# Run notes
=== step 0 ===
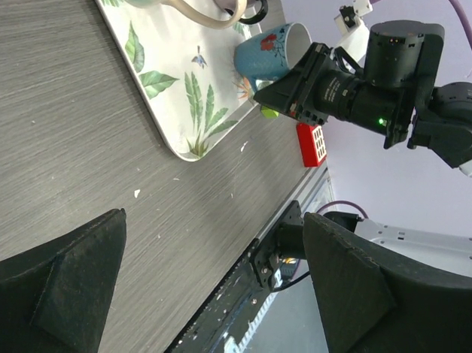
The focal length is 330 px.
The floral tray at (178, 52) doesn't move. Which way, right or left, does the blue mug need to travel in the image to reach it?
Left
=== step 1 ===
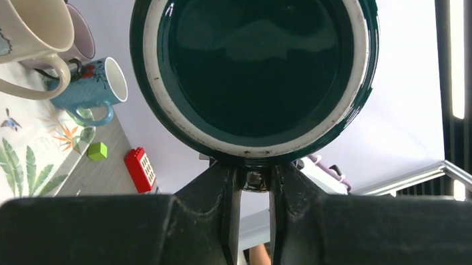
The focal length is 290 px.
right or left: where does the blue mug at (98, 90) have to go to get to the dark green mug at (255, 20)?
Right
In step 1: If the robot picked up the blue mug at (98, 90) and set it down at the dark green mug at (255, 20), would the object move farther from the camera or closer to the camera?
Closer
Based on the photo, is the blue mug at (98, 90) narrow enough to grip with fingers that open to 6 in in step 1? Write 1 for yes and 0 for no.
1
